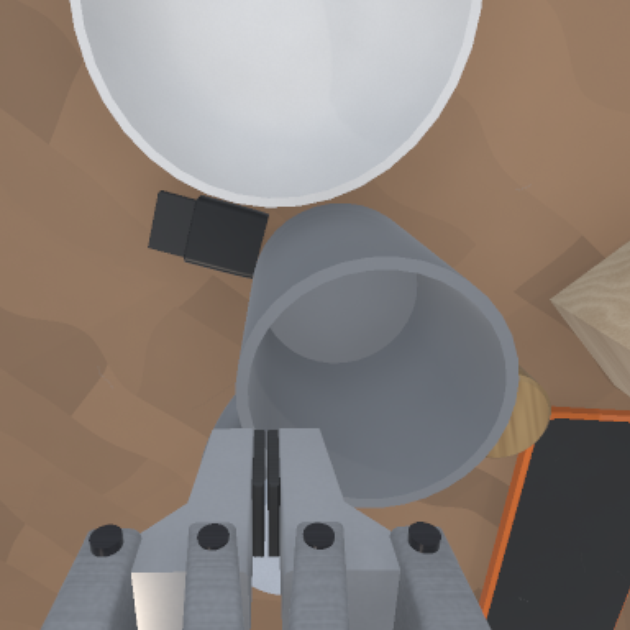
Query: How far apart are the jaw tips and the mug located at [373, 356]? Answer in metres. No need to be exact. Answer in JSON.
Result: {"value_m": 0.11}
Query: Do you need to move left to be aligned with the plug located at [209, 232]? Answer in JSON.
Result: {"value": true}
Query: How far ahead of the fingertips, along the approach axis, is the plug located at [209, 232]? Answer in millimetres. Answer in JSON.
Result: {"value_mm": 98}
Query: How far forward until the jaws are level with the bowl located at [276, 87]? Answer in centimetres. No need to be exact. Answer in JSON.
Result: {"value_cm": 10}
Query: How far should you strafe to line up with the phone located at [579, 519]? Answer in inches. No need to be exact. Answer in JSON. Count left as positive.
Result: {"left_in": -6}
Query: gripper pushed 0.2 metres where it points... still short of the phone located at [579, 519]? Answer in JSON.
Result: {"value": false}
